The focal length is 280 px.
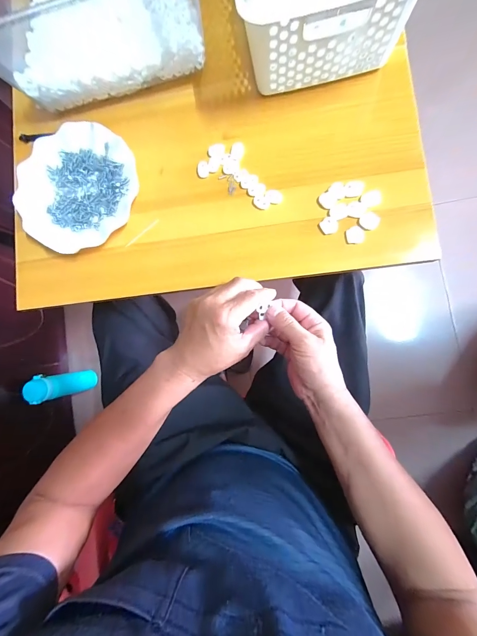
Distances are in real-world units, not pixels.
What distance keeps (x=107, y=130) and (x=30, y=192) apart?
0.477 ft

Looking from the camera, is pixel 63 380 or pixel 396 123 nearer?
pixel 396 123

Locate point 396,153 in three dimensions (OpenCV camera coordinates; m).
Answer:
(0.203, -0.212, 0.366)

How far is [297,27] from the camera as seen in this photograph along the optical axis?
0.308m

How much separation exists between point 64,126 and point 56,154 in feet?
0.132

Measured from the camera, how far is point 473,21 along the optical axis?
853 mm

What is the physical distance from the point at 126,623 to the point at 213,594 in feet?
0.208

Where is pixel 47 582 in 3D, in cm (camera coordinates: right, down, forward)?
(-15.9, 22.0, 23.6)

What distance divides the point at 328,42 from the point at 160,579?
56.4cm

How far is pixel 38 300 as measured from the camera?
429 millimetres

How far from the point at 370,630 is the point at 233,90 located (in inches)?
23.99

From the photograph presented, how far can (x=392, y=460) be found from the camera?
0.302 meters

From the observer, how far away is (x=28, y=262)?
16.82 inches

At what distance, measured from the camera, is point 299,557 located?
266mm

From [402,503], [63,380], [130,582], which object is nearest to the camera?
[130,582]

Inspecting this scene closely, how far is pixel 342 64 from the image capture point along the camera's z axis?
1.188ft

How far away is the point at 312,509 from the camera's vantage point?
34.1cm

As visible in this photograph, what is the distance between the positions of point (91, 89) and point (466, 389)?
1.079m

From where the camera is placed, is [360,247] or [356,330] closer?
[360,247]

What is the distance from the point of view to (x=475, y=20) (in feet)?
2.790

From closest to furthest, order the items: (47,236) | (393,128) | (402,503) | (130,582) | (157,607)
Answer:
1. (157,607)
2. (130,582)
3. (402,503)
4. (393,128)
5. (47,236)

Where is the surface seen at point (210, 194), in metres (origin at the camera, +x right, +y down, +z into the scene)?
(-0.040, -0.178, 0.409)

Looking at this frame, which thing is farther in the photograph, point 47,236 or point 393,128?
point 47,236
